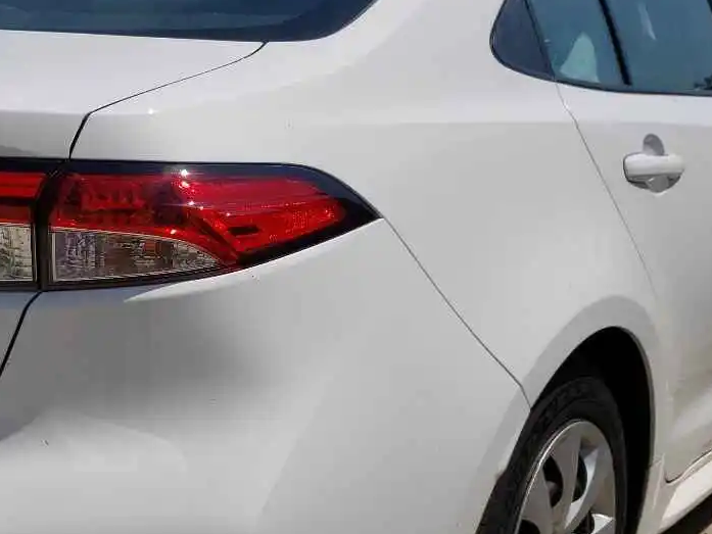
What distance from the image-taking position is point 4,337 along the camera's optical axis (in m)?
1.73

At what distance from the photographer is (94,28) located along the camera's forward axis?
216 centimetres

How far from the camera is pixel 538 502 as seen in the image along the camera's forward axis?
2.40 meters

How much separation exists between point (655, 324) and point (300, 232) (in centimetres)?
105

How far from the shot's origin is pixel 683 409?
295 cm

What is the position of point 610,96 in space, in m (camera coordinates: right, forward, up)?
(0.47, 2.66, 0.32)

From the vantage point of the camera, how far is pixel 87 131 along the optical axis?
67.8 inches

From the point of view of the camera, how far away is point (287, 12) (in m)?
2.16

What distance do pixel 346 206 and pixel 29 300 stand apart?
47cm

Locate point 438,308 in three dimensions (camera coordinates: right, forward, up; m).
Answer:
(0.12, 2.02, -0.06)

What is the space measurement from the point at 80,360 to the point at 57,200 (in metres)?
0.21

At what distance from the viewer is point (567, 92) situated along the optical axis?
252 centimetres

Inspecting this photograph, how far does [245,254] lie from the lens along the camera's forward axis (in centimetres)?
177

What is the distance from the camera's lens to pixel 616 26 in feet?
9.32

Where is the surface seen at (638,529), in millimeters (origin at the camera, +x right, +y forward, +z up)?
(579, 2846, -543)
